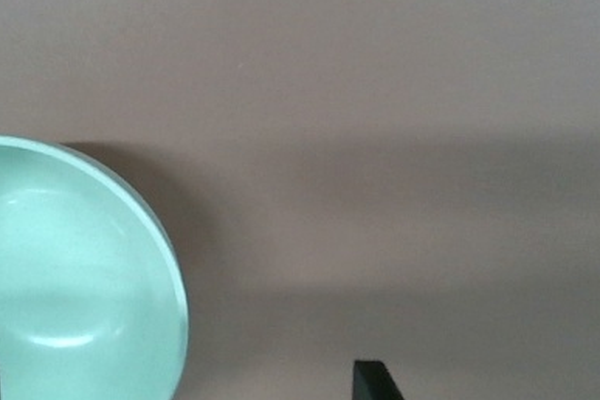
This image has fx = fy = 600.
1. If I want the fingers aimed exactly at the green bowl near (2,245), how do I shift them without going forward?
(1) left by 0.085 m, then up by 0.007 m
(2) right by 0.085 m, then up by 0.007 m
(1) left by 0.085 m, then up by 0.007 m
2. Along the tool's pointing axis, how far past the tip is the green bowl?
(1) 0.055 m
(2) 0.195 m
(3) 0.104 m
(3) 0.104 m
